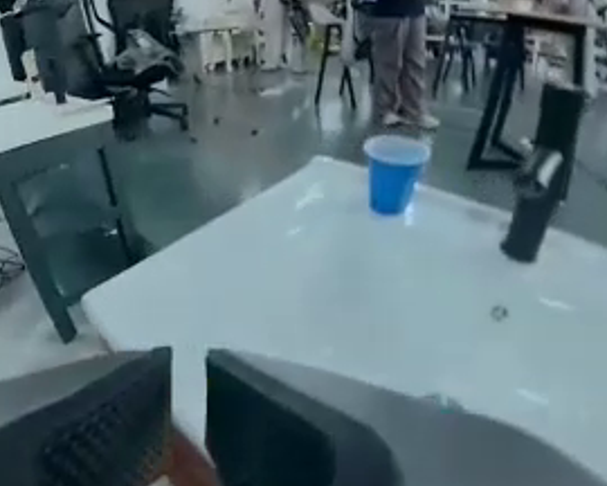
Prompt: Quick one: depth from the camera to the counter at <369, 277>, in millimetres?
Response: Roughly 351 mm from the viewpoint.

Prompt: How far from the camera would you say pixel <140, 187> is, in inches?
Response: Somewhere near 56.9 in.

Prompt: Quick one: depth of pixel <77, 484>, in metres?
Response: Maybe 0.061 m.

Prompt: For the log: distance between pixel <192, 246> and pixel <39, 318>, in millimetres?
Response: Roughly 1235 mm in a straight line.

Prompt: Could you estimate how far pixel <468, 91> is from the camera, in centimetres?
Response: Depth: 301.7 cm.

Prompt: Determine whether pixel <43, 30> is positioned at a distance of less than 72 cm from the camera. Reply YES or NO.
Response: NO

